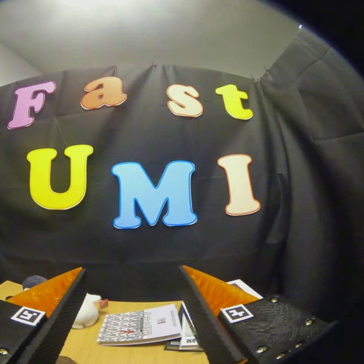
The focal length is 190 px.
The real-world distance between point (79, 244) and point (256, 288) is approximately 887 mm.
The distance from point (6, 275) to point (257, 113) is 1679 mm.
The depth of point (256, 288) is 738 mm.
The distance separating point (179, 106) and point (75, 99) is roughly 512 mm.
The camera is separated from point (79, 244) by 644 mm.
From the viewpoint of this photo, point (6, 275) is 509 mm away.
